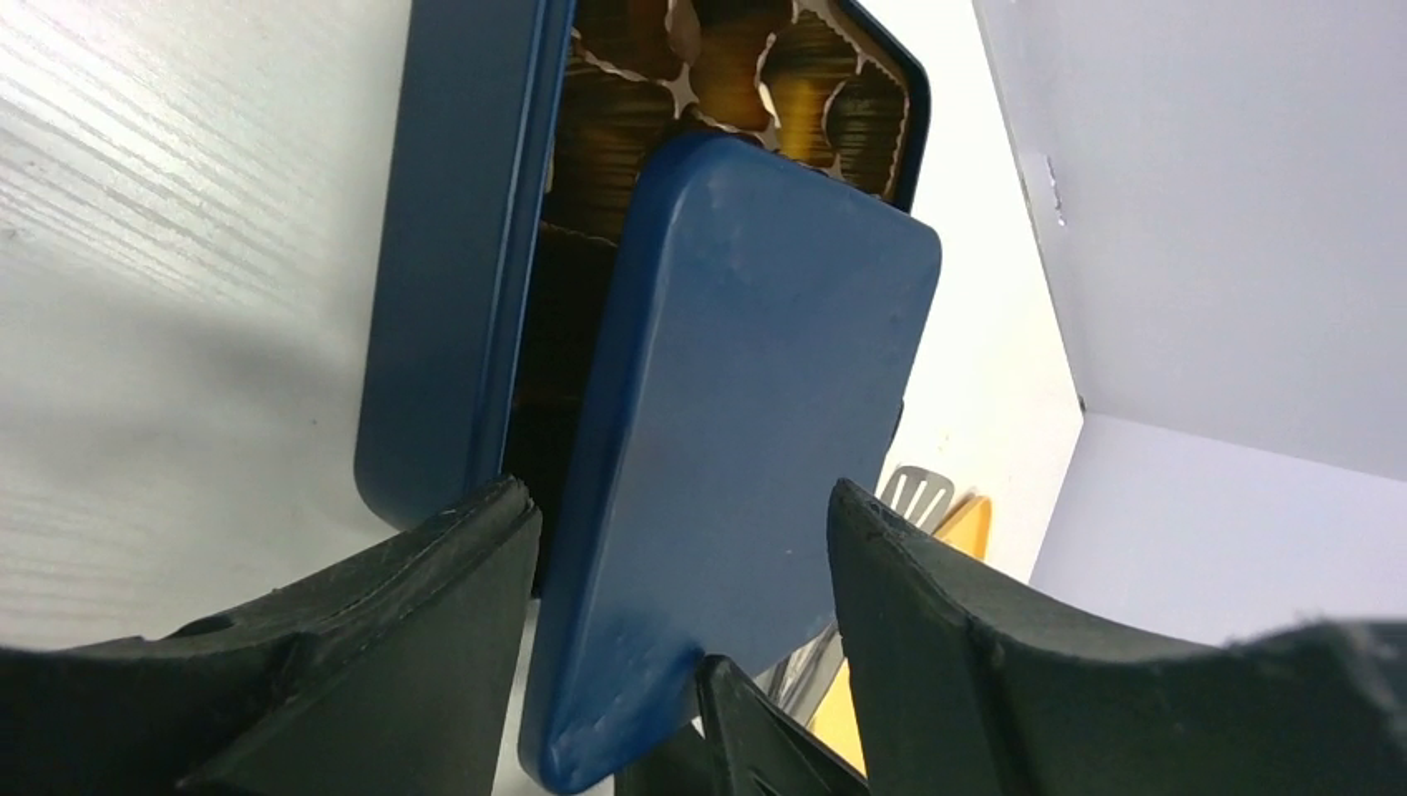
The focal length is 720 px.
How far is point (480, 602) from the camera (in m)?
0.112
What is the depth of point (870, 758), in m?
0.107
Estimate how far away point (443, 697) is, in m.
0.098
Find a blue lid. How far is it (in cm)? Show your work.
Location: (774, 282)
Edge pixels: (659, 740), (803, 165)
Span in pixels = sqrt((803 - 659)^2 + (740 - 165)^2) = 593 px
Physical span: about 18.0 cm
Depth = focal length * physical span / span in pixels = 720 * 18.0 / 593 = 21.9 cm
